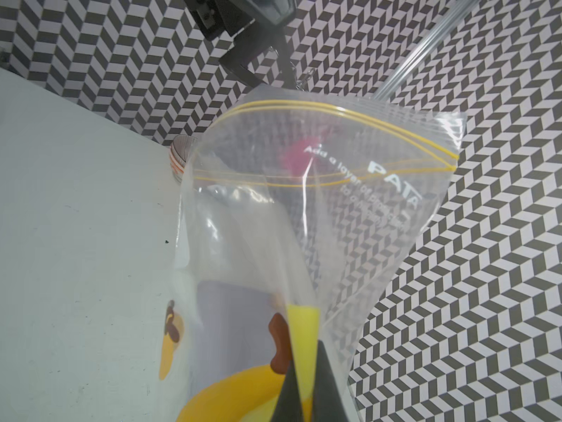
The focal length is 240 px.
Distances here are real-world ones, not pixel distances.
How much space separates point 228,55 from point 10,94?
1.607 ft

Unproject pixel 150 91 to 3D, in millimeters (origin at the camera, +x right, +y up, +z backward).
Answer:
(-305, 261, -567)

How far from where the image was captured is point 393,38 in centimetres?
65.2

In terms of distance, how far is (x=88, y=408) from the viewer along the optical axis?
260mm

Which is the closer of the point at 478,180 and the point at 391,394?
the point at 391,394

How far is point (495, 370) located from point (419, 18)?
0.774m

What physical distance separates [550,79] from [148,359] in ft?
2.677

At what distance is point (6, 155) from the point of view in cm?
37.1

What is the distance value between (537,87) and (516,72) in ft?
0.204

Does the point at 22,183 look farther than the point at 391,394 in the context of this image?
Yes

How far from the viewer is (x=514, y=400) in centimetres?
35.3

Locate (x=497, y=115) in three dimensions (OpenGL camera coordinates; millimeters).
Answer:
(463, 189, -498)

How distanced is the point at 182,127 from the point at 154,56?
0.159 metres

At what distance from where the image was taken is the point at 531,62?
469 millimetres

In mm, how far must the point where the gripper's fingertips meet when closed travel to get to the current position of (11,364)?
332

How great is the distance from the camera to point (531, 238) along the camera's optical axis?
0.397 m

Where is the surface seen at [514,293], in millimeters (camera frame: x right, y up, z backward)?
(401, -133, -393)

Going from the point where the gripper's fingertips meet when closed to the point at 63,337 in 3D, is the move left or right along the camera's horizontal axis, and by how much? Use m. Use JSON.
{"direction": "left", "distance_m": 0.263}

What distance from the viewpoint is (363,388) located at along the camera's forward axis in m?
0.526

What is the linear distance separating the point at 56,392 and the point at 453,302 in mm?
616

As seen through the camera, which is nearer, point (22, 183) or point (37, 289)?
point (37, 289)

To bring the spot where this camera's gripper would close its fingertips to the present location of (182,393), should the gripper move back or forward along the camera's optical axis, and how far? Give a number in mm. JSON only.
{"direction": "back", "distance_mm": 20}

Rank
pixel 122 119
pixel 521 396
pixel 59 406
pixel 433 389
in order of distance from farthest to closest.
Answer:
pixel 122 119 > pixel 433 389 > pixel 521 396 > pixel 59 406

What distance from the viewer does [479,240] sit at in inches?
18.07

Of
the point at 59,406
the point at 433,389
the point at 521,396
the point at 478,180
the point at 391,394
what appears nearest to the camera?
the point at 391,394

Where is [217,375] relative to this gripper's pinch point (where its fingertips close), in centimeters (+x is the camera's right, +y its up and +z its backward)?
(-5.7, -7.8, -10.5)

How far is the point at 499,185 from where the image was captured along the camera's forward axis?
463 mm
